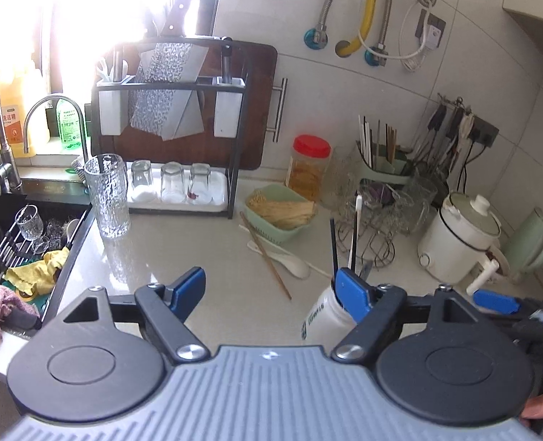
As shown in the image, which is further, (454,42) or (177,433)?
(454,42)

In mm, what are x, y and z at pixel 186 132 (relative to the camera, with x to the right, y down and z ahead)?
(-169, -175, 501)

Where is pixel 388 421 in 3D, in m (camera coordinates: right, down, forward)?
(0.022, 0.038, 0.036)

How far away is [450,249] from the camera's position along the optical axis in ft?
1.790

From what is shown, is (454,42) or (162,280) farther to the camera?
(454,42)

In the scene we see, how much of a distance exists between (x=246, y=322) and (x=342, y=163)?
1.496ft

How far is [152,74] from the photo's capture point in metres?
0.395

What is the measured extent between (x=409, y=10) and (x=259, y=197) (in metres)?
0.605

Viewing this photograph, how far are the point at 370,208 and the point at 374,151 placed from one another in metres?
0.200

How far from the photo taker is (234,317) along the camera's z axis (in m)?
0.442

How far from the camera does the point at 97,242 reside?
0.487 m

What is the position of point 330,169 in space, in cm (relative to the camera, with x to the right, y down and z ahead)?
(15.5, -13.5, 69.8)

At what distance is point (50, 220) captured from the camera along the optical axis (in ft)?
1.791

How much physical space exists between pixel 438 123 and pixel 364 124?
0.911 ft

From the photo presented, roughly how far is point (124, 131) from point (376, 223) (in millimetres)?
658

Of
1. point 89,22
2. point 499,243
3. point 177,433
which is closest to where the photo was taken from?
point 177,433

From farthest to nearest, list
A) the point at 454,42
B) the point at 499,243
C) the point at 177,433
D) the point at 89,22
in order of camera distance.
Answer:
1. the point at 499,243
2. the point at 454,42
3. the point at 89,22
4. the point at 177,433

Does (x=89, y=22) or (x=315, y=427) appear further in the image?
(x=89, y=22)

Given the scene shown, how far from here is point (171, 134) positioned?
0.488 m

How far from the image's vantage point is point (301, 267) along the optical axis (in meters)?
0.544

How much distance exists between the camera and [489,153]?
0.818 meters

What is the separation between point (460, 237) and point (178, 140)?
69.1cm

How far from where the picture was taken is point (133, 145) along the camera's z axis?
1.811 ft
